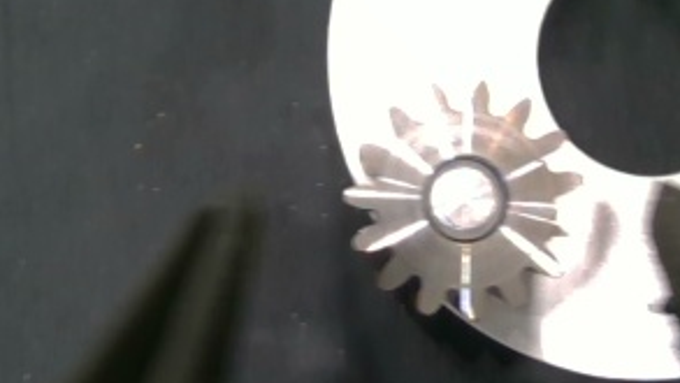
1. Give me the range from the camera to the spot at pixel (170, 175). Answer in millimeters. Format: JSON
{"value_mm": 170}
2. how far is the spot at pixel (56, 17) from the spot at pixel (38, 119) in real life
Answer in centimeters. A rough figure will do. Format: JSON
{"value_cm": 2}
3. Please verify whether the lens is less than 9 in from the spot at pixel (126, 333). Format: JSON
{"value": true}
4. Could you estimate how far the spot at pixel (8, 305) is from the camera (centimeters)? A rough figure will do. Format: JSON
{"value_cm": 17}
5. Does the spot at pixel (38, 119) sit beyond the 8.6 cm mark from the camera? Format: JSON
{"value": true}
